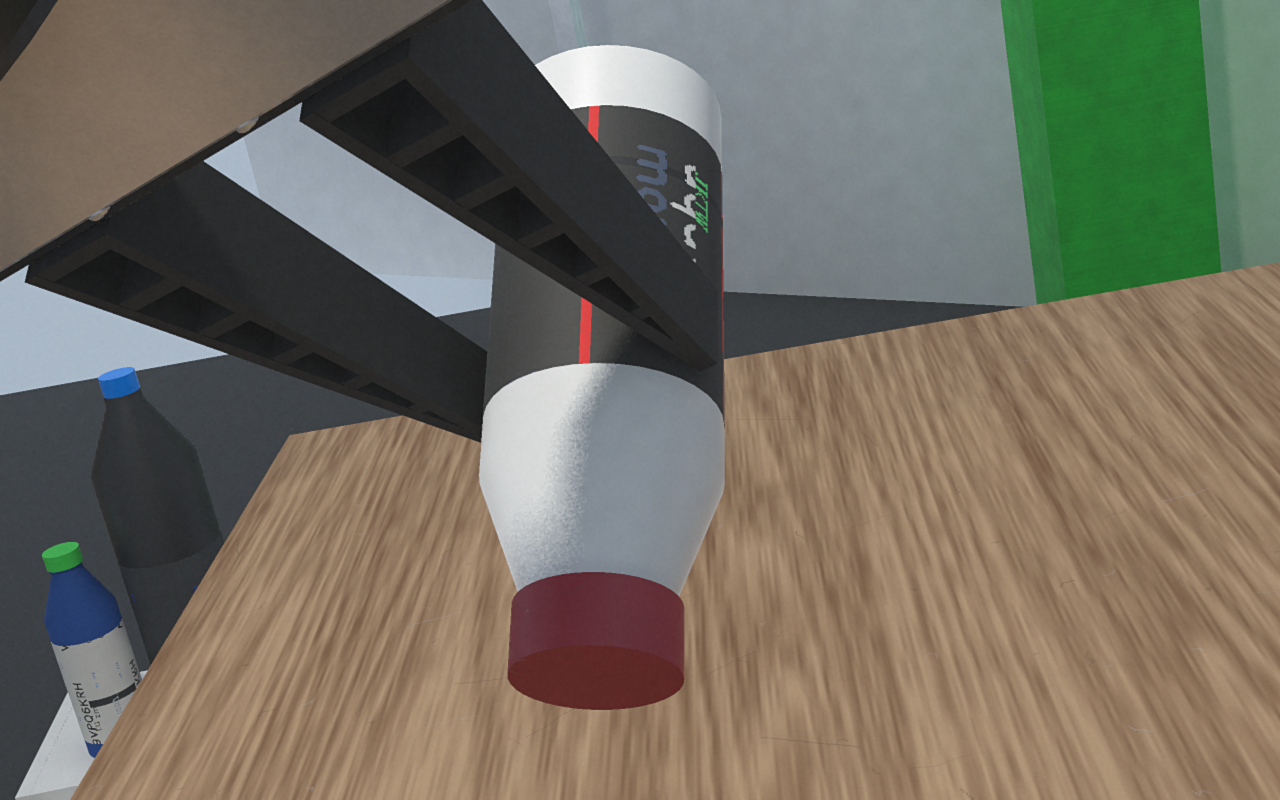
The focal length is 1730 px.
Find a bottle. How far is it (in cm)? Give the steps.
Location: (607, 413)
Edges: (486, 377), (723, 377)
Span in the image = 723 - 486 = 237 px
Real span ~ 4.3 cm
Depth = focal length * real span / span in the image = 1730 * 4.3 / 237 = 31.4 cm
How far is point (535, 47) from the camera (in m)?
4.380
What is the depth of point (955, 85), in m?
3.628
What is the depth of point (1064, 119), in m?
2.866
